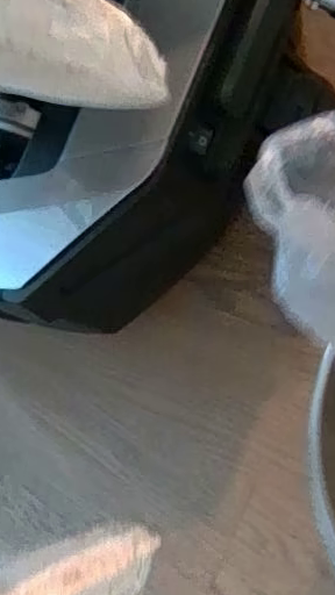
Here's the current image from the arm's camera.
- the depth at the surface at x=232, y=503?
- 66.2 cm
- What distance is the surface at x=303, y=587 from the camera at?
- 61.2 cm
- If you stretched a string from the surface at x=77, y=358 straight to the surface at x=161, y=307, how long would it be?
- 11.0 cm
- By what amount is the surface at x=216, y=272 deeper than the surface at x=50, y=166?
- 18.3 cm
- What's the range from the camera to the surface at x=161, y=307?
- 75.7 cm
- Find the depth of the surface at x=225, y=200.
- 58.0 cm
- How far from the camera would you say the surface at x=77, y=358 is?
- 79.4 cm
